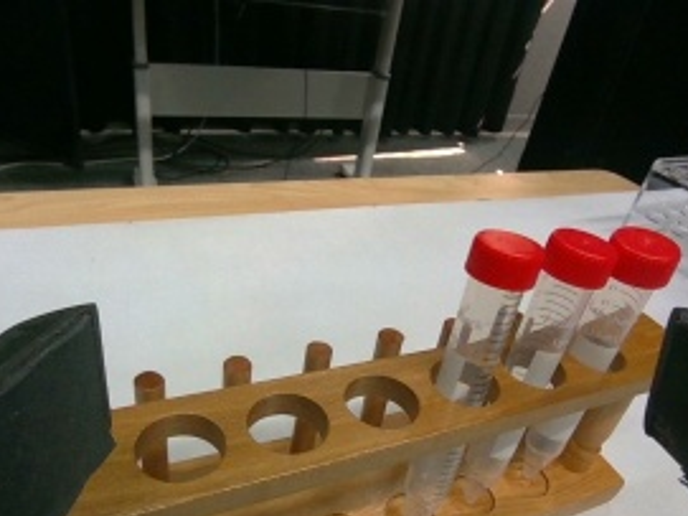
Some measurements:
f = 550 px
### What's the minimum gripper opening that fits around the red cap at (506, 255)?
1.9 cm

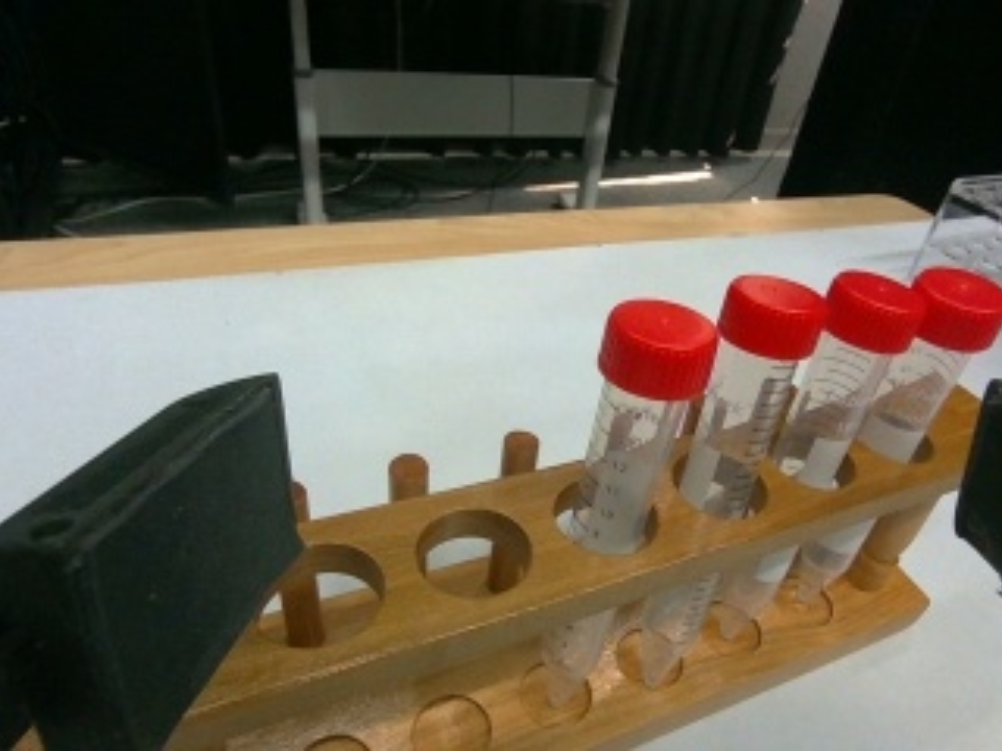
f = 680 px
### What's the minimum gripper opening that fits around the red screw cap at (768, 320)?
2.0 cm

